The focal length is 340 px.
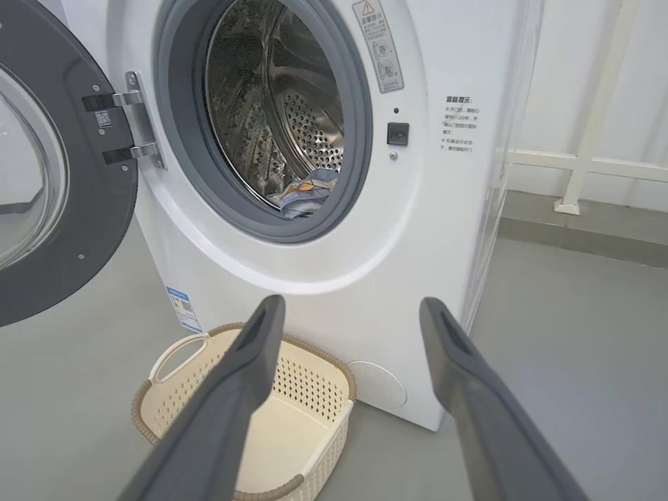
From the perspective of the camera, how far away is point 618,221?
95.9 centimetres

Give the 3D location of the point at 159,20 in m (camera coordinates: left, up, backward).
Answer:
(0.213, 0.281, -0.409)

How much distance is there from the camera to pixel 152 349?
2.401 feet

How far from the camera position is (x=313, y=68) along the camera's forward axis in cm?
67.7

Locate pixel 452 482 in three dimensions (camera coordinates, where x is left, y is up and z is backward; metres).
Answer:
(-0.167, -0.327, -0.471)

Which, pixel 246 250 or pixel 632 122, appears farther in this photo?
pixel 632 122

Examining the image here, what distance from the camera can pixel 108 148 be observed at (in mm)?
477

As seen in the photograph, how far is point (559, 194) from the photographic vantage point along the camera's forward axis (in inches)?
41.49

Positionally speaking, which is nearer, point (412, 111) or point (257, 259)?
point (412, 111)

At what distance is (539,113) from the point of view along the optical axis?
0.960 meters

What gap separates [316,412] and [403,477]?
0.529ft

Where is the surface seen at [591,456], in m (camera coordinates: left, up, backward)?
(-0.382, -0.308, -0.485)

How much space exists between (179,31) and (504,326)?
780 millimetres

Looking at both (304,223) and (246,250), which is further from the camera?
(246,250)

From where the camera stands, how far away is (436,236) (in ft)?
1.173

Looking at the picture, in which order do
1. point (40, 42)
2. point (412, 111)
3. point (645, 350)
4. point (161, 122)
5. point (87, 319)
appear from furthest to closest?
point (87, 319), point (645, 350), point (161, 122), point (40, 42), point (412, 111)

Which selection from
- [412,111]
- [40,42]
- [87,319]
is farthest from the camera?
[87,319]

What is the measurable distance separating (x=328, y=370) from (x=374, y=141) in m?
0.340

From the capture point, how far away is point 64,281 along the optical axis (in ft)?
1.637

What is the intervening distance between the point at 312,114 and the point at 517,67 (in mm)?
511

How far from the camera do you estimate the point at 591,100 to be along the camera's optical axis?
884mm

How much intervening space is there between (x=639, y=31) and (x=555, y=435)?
0.975 m

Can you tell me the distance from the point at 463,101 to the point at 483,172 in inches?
2.52
